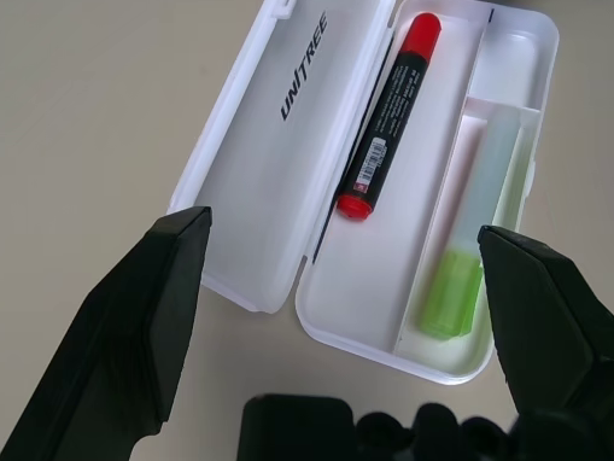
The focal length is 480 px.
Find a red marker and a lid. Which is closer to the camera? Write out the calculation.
Red marker: pixel (366, 175), depth ~ 22.4 cm
Lid: pixel (282, 123), depth ~ 19.0 cm
Comparison: 19.0 < 22.4
Answer: lid
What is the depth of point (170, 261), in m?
0.09
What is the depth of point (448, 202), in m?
0.23
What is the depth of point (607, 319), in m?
0.08
